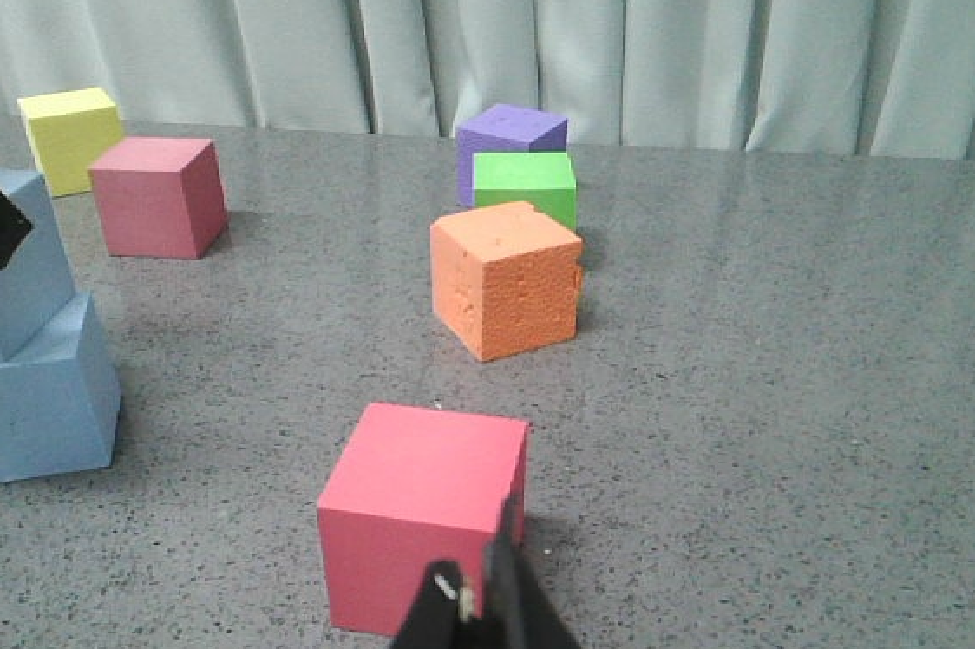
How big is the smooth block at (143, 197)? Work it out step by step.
True size ≈ 8.2 cm
Opposite edges: (96, 197), (222, 197)
Size in pixels = 222 - 96 = 126 px
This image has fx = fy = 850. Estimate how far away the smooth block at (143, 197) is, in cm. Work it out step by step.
Distance from the camera = focal length × true size / size in pixels = 850 × 8.2 / 126 = 55.3 cm
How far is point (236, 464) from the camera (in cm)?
39.3
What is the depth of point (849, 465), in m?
0.387
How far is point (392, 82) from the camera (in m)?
0.743
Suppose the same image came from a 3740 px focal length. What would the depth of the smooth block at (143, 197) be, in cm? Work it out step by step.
Distance from the camera = focal length × true size / size in pixels = 3740 × 8.2 / 126 = 243.4 cm
